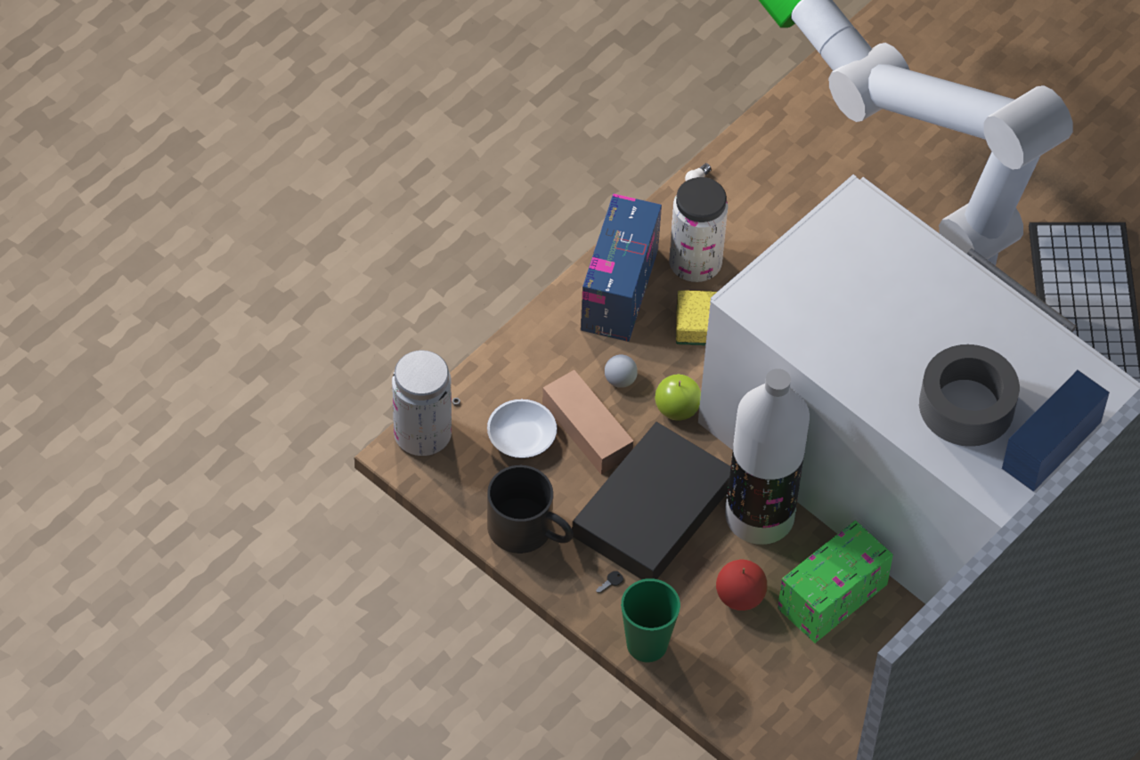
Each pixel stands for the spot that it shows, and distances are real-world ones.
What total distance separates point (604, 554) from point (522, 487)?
0.14 meters

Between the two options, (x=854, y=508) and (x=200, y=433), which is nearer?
(x=854, y=508)

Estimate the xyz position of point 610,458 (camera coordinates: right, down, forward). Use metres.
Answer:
(0.052, 0.100, 4.454)

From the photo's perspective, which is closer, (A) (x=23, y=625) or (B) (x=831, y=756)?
(B) (x=831, y=756)

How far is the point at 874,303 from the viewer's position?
4.29m

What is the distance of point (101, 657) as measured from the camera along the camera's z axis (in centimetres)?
522.8

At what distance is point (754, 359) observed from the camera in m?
4.30

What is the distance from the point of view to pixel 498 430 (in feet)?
14.75

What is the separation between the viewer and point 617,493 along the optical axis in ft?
14.47

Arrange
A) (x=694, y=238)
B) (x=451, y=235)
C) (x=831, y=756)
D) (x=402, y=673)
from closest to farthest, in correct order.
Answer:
1. (x=831, y=756)
2. (x=694, y=238)
3. (x=402, y=673)
4. (x=451, y=235)

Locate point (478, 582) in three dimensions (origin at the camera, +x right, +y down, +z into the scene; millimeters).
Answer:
(-139, 308, 5317)

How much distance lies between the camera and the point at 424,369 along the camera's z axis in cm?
438.0

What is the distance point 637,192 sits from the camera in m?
5.73

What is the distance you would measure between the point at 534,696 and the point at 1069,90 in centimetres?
120.4

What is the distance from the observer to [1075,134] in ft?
15.73

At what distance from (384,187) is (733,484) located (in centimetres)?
153.3

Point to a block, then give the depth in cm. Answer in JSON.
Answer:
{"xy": [587, 422], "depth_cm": 447.0}

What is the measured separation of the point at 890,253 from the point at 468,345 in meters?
1.35

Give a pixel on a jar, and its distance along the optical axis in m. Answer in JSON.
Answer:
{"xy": [698, 230], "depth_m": 4.537}
